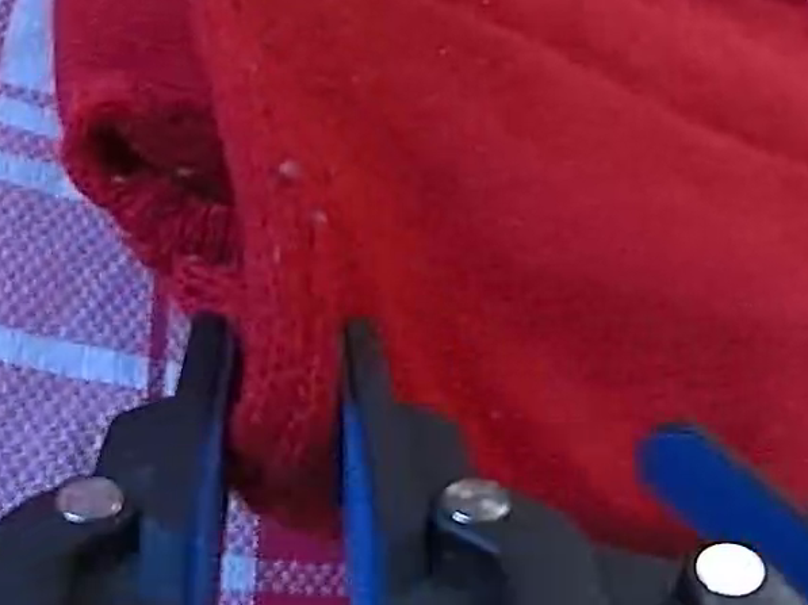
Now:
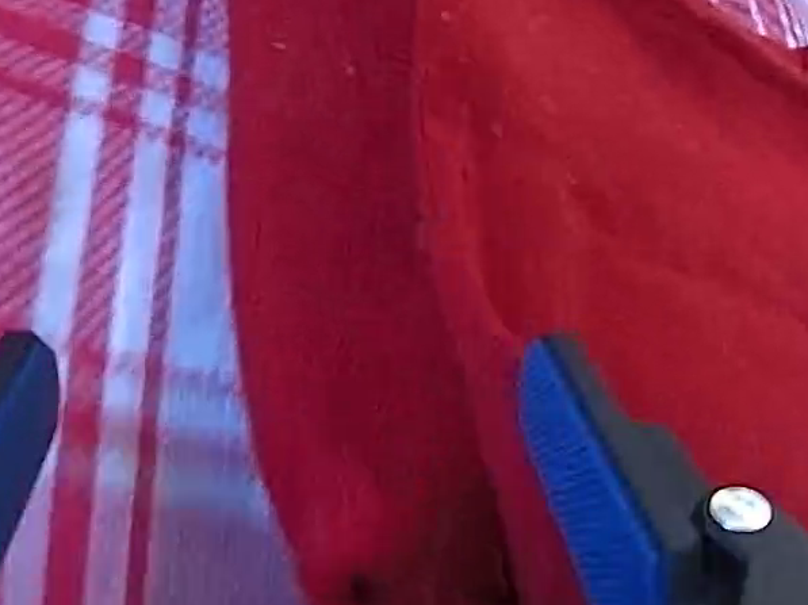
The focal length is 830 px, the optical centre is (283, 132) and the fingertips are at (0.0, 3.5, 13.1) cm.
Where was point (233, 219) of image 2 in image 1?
out of view
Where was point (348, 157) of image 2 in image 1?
out of view
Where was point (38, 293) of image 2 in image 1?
out of view
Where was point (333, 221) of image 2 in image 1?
out of view
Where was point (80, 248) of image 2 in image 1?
out of view
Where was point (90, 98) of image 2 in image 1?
out of view
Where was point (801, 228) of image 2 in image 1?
[696, 41]
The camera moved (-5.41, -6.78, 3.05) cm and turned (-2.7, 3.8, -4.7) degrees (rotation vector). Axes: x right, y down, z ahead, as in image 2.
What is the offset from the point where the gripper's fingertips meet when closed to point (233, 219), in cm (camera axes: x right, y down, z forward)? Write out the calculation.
In image 1: out of view, so can't triangulate
Estimated depth ≈ 15.6 cm
Right of the camera = (x - centre x) · depth / focal length = (233 - 283) · 15.6 / 830 = -0.9 cm
Down from the camera = (y - centre y) · depth / focal length = (219 - 132) · 15.6 / 830 = 1.6 cm
Offset = (right, down, depth) - fingertips = (-0.9, 1.6, 15.6) - (0.0, 3.5, 13.1) = (-0.9, -1.9, 2.5) cm
Is that point where the fingertips would close? no
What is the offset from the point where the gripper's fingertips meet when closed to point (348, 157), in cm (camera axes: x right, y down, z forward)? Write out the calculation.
In image 1: out of view, so can't triangulate
Estimated depth ≈ 16.2 cm
Right of the camera = (x - centre x) · depth / focal length = (348 - 283) · 16.2 / 830 = 1.3 cm
Down from the camera = (y - centre y) · depth / focal length = (157 - 132) · 16.2 / 830 = 0.5 cm
Offset = (right, down, depth) - fingertips = (1.3, 0.5, 16.2) - (0.0, 3.5, 13.1) = (1.3, -3.0, 3.1) cm
Is that point where the fingertips would close? no
